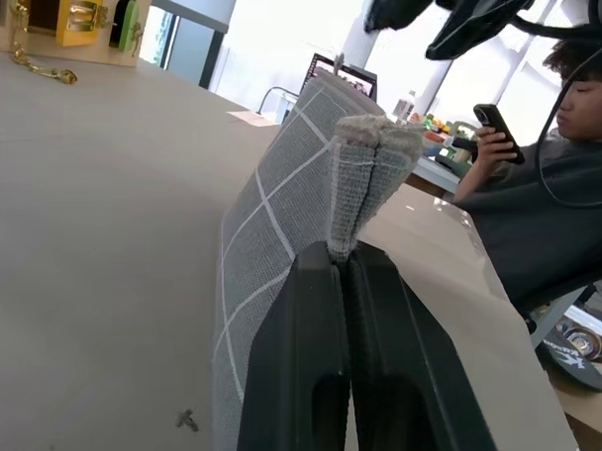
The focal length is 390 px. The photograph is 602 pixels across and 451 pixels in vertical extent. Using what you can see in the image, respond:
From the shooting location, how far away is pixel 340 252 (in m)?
0.086

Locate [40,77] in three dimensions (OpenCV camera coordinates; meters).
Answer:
(-0.260, -0.148, 0.386)

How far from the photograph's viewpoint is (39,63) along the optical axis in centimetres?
42.8

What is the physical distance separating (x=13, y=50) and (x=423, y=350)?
52.9 cm

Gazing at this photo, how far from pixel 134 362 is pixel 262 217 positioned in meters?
0.075

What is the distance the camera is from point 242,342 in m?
0.140

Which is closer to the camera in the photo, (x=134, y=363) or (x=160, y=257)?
(x=134, y=363)

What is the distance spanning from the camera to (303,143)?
0.560ft

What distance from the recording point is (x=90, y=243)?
189 millimetres

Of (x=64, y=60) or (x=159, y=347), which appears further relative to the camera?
(x=64, y=60)

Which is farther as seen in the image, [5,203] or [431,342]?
[5,203]

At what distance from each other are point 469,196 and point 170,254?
2.722ft

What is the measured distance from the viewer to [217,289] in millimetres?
193

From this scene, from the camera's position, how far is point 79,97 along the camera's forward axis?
379mm

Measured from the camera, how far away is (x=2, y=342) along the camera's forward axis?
124 millimetres

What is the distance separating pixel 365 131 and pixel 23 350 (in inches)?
5.01

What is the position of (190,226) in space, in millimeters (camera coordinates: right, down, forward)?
(-69, 1, 244)

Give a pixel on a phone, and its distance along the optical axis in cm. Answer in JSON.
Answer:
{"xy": [490, 121], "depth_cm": 85.6}
